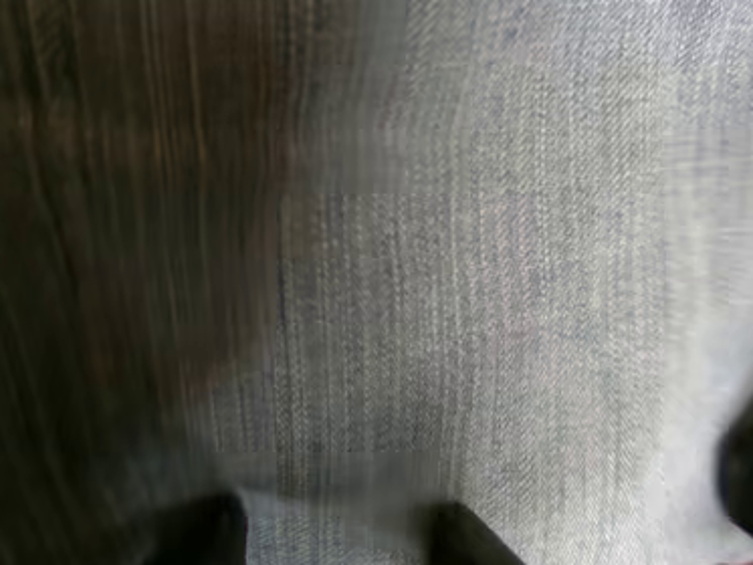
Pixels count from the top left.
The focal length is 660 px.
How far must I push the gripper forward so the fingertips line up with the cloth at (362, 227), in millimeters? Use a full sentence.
Along the tool axis, the cloth at (362, 227) sits beyond the tool tip by 13mm.
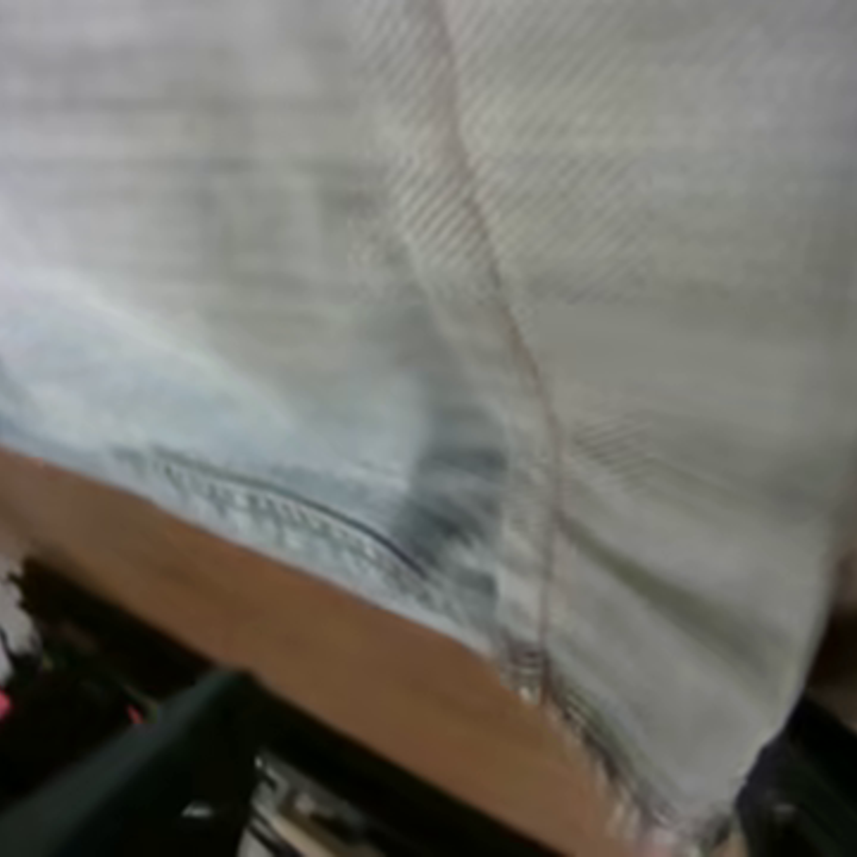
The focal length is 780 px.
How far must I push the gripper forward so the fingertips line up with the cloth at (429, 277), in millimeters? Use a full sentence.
Along the tool axis, the cloth at (429, 277) sits beyond the tool tip by 9mm.
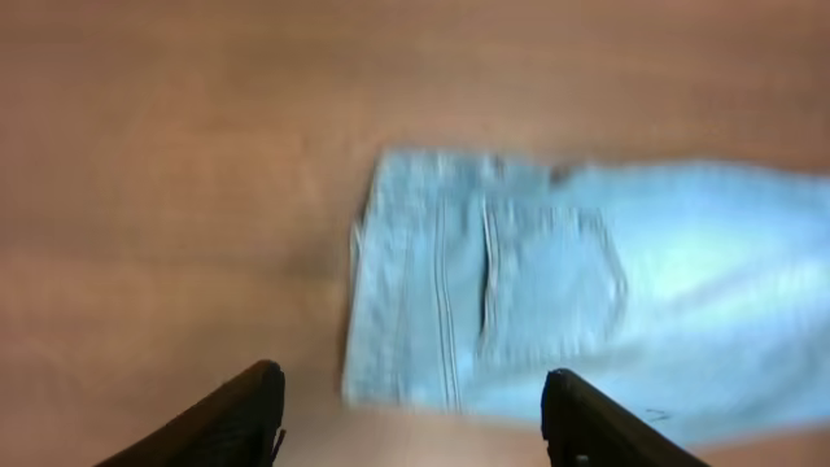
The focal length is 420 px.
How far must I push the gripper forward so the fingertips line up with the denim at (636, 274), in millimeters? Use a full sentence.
Along the tool axis, the denim at (636, 274) sits beyond the tool tip by 234mm.
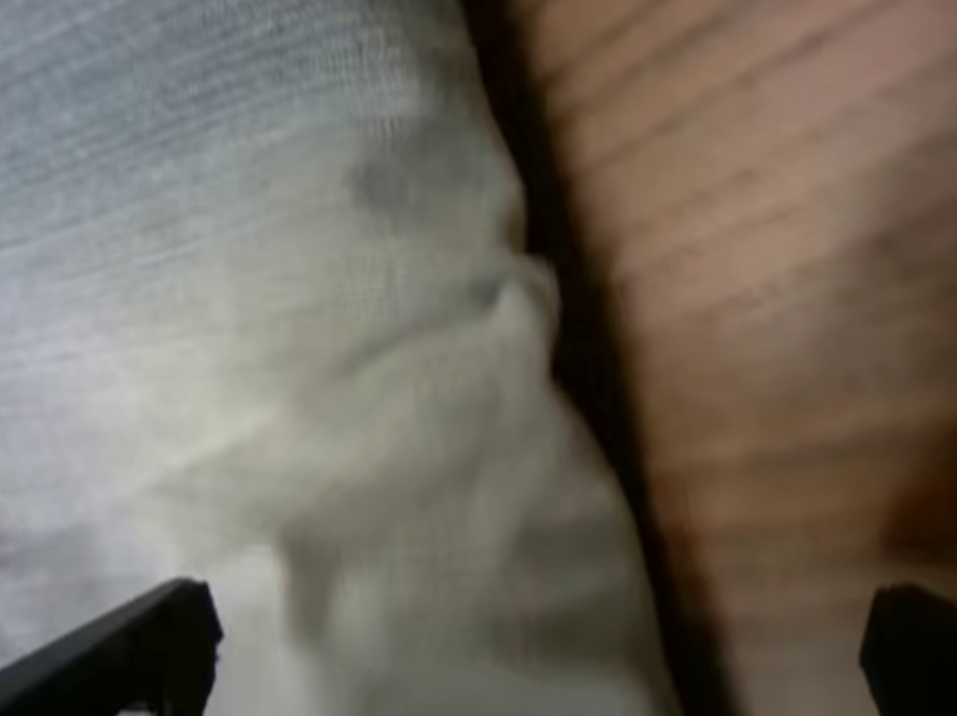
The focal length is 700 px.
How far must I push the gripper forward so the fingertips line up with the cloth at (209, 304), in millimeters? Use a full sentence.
Along the tool axis, the cloth at (209, 304) sits beyond the tool tip by 38mm.
